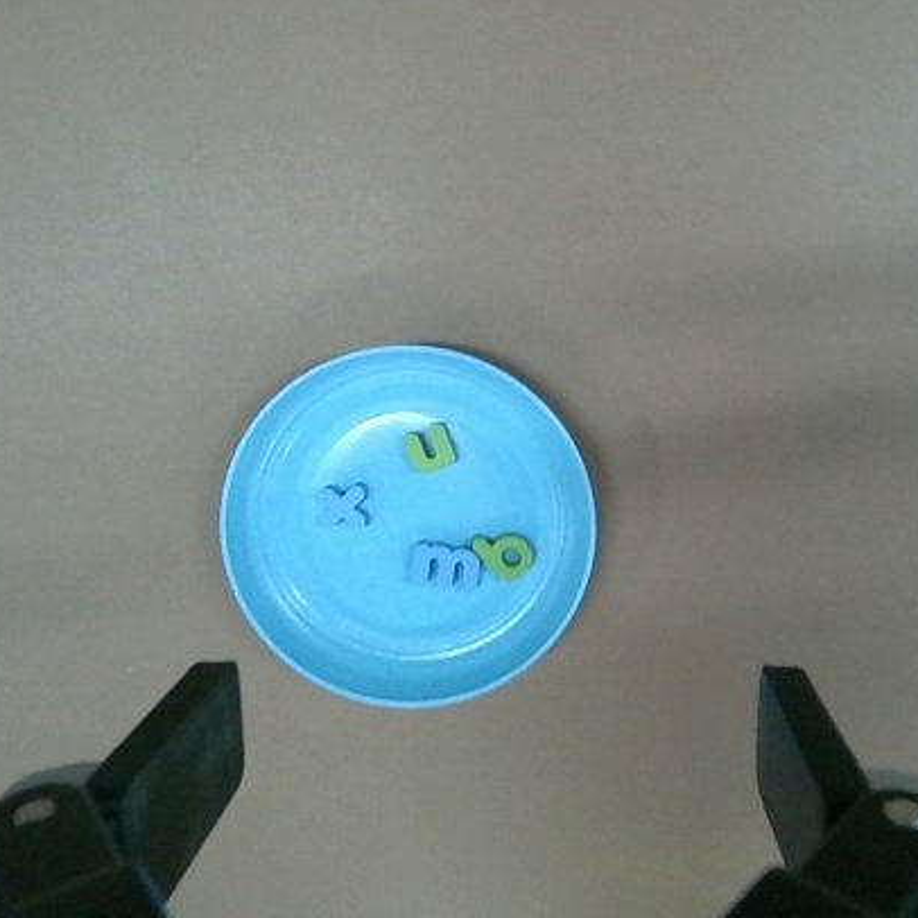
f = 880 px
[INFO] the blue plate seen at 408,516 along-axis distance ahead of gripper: 32 centimetres
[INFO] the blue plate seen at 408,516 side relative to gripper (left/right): Left
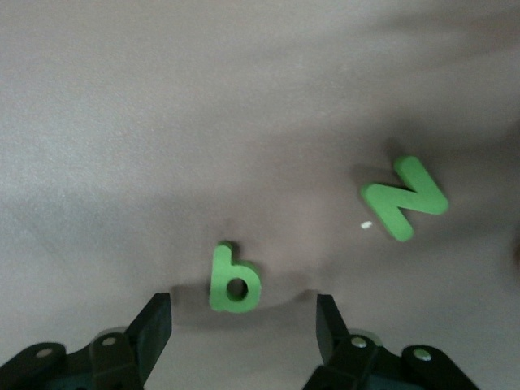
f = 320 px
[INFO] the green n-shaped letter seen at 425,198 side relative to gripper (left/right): Right
